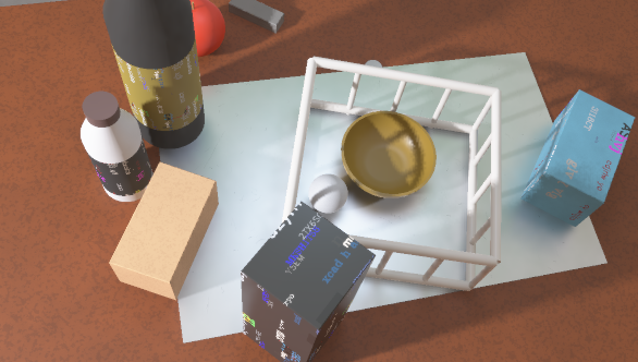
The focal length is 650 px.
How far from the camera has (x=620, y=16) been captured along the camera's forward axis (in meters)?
0.902

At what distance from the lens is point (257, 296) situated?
50.6 centimetres

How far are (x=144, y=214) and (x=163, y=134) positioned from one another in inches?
4.24

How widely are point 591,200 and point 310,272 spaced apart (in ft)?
1.203

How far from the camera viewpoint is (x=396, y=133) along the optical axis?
765 millimetres

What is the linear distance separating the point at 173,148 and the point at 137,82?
12.6 cm

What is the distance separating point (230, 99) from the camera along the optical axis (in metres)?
0.778

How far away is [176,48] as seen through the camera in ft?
1.957

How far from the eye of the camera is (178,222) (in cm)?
64.2

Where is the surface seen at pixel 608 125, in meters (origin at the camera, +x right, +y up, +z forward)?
(0.328, 0.063, 0.729)

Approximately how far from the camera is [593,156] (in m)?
0.709

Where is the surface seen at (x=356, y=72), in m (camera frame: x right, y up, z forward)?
(0.040, 0.116, 0.705)

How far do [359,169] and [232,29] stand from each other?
0.802 feet

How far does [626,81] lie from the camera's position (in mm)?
853

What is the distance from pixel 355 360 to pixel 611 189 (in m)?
0.380

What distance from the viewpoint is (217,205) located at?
712mm

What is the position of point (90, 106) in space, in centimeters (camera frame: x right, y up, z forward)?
(-20.0, 6.5, 58.9)

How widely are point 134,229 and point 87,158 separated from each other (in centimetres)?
14.0
